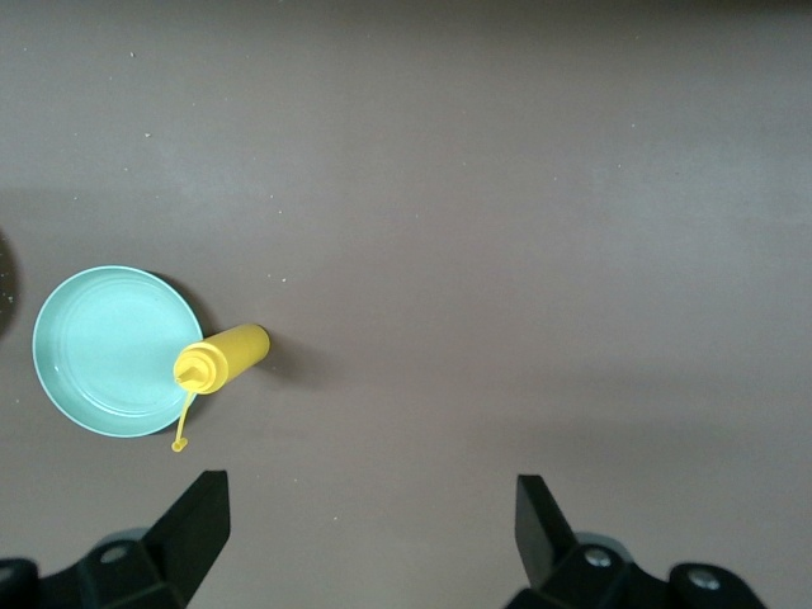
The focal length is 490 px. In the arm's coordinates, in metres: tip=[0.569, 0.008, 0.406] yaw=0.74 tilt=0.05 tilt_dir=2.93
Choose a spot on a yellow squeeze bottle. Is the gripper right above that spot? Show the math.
Yellow squeeze bottle: pixel (216, 360)
Where the gripper would land: (406, 331)
Gap right in the picture ~ -0.167 m
Gap up in the picture ~ -0.008 m
Picture right, in the arm's axes = (cos(yaw), sin(yaw)) = (cos(0.74), sin(0.74)) = (0.738, 0.674)
Picture up, in the arm's axes = (-sin(yaw), cos(yaw)) = (-0.674, 0.738)
Move = gap right * picture right + gap up * picture up = -0.167 * (0.738, 0.674) + (-0.008) * (-0.674, 0.738) = (-0.118, -0.118) m
Target = tip + move = (0.569, 0.008) + (-0.118, -0.118) = (0.451, -0.110) m
Length of the move = sqrt((-0.118)**2 + (-0.118)**2) = 0.167 m
Lined up (within 0.02 m)? 0.167 >= 0.02, so no
